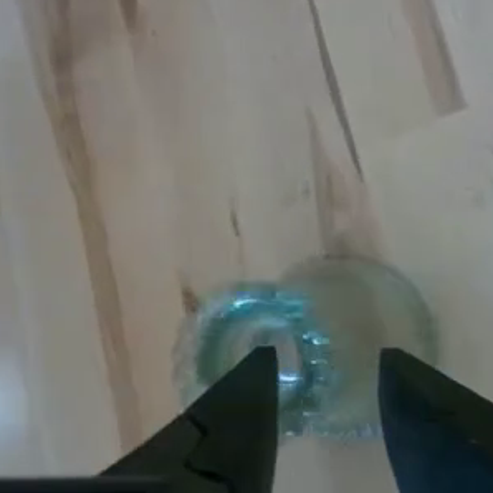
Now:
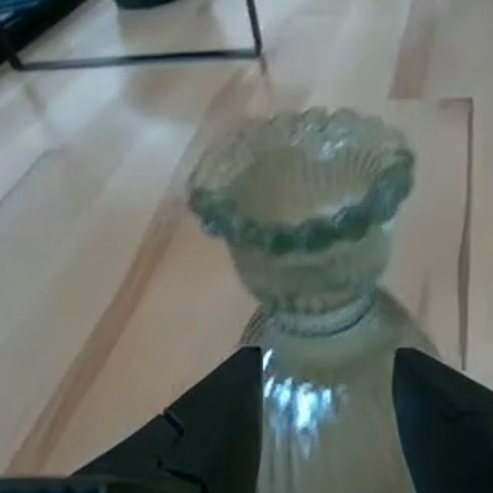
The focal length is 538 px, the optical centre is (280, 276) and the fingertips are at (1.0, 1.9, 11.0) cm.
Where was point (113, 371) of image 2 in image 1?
[129, 290]
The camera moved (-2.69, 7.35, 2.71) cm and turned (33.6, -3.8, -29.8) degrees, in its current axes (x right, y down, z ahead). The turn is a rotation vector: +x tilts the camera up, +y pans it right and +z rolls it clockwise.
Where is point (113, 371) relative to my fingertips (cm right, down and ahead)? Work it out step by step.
Match in image 1: (129, 290)
Lens distortion: small
Without the rotation = (129, 290) rotated by (-33.6, 3.8, 29.8) degrees = (71, 543)
Parallax in y = 543 - 371 = 172 px
Pixels from centre = 543 - 276 = 267 px
Depth = (focal length × move down - pixels from centre × move ahead) / parallax = (538 × 7.35 - 267 × 2.71) / 172 = (3954.3 - 723.57) / 172 = 3230.73 / 172 = 18.8 cm
Right of the camera = (x - centre x) × depth / focal length = (113 - 280) × 18.8 / 538 = -5.8 cm
Down from the camera = (y - centre y) × depth / focal length = (371 - 276) × 18.8 / 538 = 3.3 cm
Offset = (right, down, depth) - fingertips = (-5.8, 3.3, 18.8) - (1.0, 1.9, 11.0) = (-6.8, 1.4, 7.8) cm
Between the fingers? no
